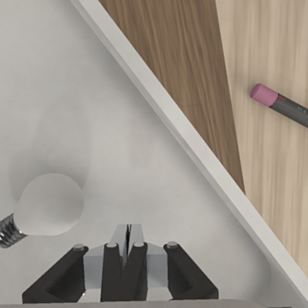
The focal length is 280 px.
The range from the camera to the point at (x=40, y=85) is 0.17 metres.
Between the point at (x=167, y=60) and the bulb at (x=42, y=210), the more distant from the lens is the point at (x=167, y=60).
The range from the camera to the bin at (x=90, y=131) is 0.18 metres.
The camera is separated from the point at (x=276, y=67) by 0.18 metres.
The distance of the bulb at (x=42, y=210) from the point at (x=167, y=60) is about 0.12 metres.
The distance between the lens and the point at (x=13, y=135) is 0.18 metres.
